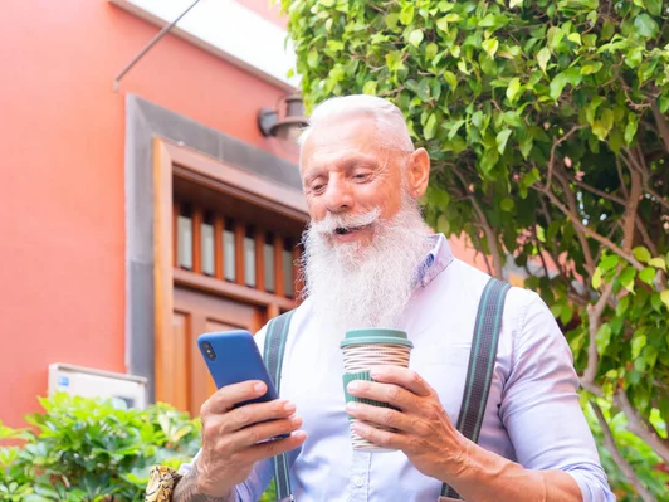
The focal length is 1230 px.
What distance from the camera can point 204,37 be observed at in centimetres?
773

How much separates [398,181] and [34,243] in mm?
4079

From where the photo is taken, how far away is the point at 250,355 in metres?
2.08

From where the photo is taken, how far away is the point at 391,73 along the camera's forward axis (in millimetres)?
4764

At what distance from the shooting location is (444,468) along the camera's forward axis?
204 centimetres

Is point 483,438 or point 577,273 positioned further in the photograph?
point 577,273

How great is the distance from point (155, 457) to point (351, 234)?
9.69ft

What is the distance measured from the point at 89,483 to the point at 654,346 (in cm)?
240

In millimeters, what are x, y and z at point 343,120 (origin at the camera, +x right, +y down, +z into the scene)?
(20, -280, 2631)

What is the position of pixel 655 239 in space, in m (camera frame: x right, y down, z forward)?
(1.43, -0.05, 5.47)

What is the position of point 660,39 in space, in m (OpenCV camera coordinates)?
(1.22, -0.79, 4.57)

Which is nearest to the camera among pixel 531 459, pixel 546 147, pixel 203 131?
pixel 531 459

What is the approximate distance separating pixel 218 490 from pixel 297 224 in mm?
6410

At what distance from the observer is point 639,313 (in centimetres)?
495

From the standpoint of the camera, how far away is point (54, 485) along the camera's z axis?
5.18 m

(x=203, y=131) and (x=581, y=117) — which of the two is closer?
(x=581, y=117)

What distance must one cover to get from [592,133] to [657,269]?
0.63 meters

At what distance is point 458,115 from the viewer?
4.75 metres

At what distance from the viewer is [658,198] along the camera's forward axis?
5.04 meters

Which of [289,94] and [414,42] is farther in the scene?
[289,94]

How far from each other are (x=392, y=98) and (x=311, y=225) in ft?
7.20

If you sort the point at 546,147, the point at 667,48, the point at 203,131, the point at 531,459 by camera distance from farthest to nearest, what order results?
the point at 203,131, the point at 546,147, the point at 667,48, the point at 531,459

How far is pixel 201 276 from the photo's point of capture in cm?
784
